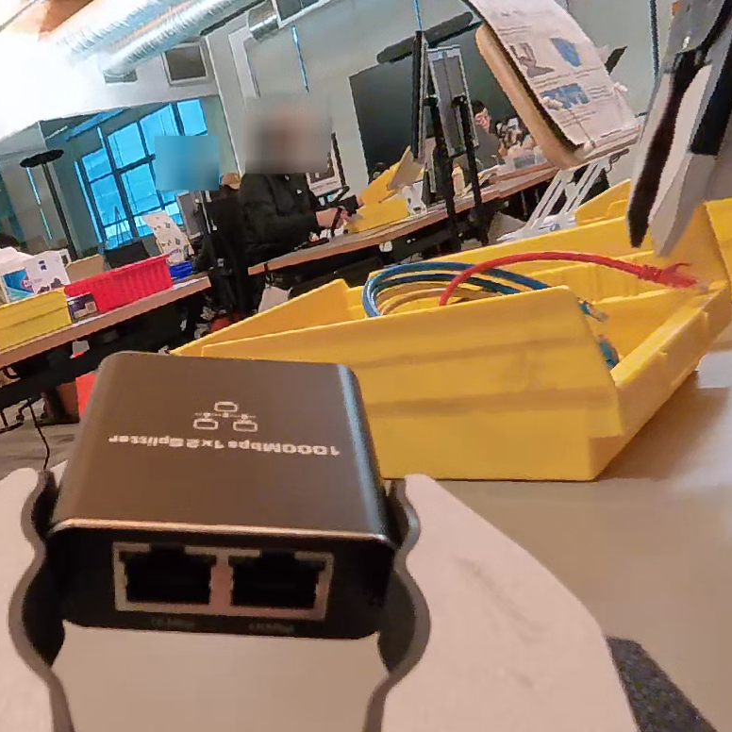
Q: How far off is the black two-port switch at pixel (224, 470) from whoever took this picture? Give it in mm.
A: approx. 121 millimetres
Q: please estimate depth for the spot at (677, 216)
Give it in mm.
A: approx. 481 millimetres
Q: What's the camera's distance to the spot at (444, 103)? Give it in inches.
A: approx. 106.5 inches
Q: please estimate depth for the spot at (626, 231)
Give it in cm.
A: approx. 56.9 centimetres
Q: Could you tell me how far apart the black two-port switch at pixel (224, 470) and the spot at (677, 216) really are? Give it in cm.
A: approx. 41.3 centimetres
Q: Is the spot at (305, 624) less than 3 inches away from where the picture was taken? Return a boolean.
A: false
